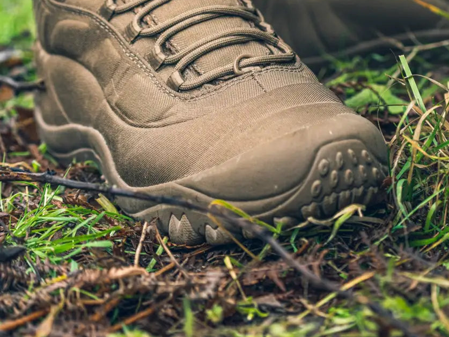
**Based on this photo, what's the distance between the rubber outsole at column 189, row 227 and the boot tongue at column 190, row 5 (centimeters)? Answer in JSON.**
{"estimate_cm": 16.5}

